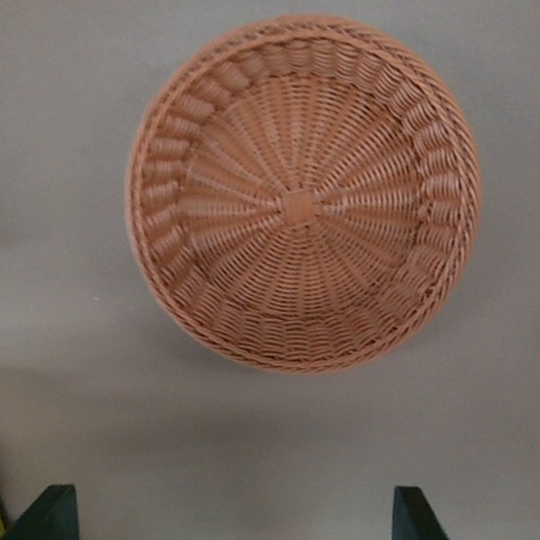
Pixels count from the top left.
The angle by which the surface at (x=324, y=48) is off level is 63 deg.
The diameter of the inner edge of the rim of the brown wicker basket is 10.8 inches.
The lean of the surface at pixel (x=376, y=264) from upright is 88 deg.
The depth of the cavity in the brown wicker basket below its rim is 1.8 inches.
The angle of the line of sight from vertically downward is 14 deg.
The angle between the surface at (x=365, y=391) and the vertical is 90 deg.
